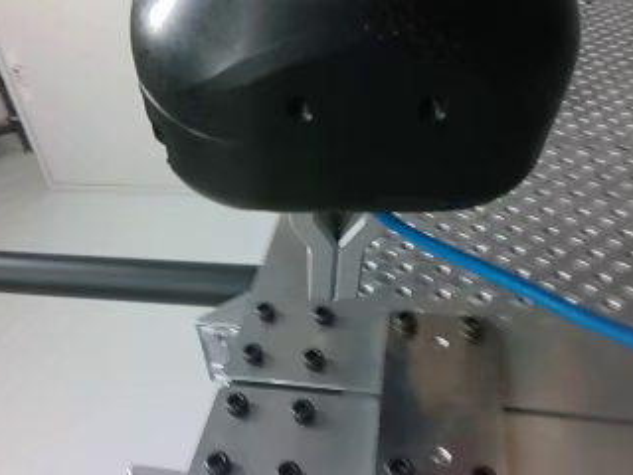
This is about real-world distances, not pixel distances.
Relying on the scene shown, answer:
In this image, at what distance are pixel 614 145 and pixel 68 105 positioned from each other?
149.2cm

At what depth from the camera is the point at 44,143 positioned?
1.69 m

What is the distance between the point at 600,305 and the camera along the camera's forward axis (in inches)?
11.93

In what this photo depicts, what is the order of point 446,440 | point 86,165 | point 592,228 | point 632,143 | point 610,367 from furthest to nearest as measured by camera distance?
point 86,165
point 632,143
point 592,228
point 610,367
point 446,440

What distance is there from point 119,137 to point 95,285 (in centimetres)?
133.7

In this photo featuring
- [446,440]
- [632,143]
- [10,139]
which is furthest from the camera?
[10,139]

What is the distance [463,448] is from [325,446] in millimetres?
55

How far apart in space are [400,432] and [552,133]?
29.0cm

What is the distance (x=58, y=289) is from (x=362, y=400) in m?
0.25

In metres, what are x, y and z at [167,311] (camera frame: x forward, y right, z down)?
(1.333, -0.336, 0.167)

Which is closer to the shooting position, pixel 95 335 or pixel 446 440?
pixel 446 440

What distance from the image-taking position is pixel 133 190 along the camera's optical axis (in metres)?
1.75

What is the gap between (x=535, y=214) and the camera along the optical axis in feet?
1.21

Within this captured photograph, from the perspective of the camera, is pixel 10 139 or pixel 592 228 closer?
pixel 592 228

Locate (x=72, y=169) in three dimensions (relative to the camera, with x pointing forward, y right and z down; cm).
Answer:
(173.2, -71.2, -19.9)

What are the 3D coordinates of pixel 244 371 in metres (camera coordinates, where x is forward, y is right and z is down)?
(0.282, -0.034, 0.063)

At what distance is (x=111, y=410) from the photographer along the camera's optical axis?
3.712 feet

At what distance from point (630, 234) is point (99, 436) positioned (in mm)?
1010

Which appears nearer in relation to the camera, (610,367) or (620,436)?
(620,436)

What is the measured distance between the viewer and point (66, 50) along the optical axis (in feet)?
4.92

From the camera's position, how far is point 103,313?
134.2 cm

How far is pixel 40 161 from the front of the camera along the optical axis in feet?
5.69

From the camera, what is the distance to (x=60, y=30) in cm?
146.9
